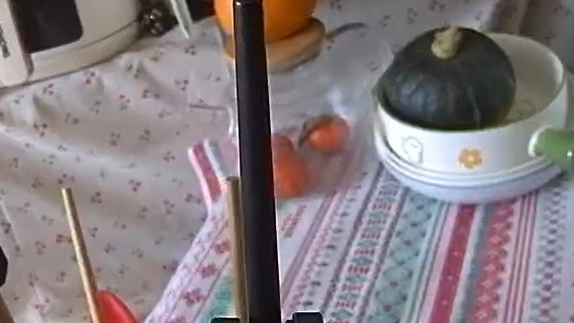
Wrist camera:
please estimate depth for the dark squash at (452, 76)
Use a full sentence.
From where the picture was taken, the dark squash at (452, 76) is about 0.535 m away.
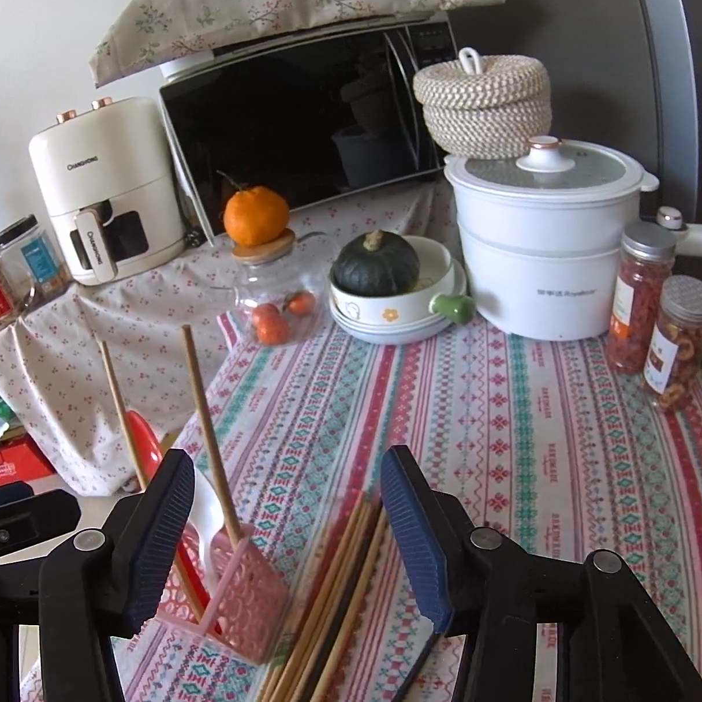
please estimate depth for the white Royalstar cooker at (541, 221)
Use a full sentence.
From where the picture was taken, the white Royalstar cooker at (541, 221) is about 0.337 m away.
